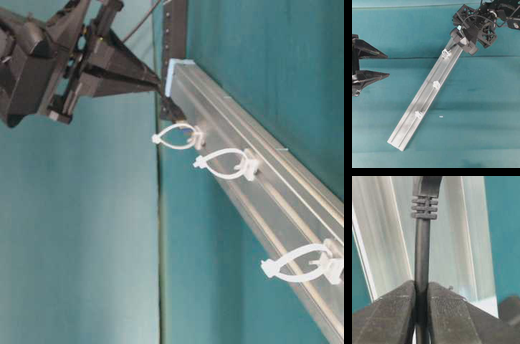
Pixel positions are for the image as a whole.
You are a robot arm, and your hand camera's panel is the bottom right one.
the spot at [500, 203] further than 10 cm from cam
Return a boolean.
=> true
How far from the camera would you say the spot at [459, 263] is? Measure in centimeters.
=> 19.6 cm
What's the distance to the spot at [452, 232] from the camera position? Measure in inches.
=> 7.4 in
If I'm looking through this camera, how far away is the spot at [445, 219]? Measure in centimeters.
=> 18.5 cm
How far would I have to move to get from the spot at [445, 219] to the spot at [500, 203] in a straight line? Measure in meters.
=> 0.055 m
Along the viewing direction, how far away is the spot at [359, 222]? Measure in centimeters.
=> 17.3 cm
